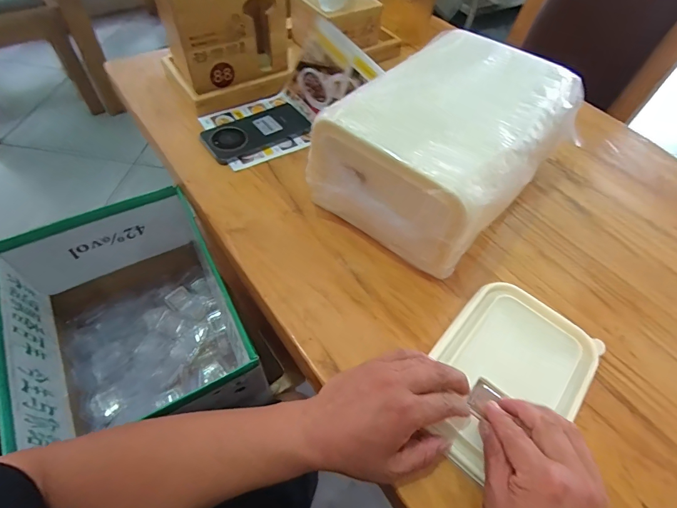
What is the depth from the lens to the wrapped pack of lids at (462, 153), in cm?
47.1
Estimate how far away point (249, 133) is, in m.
0.558
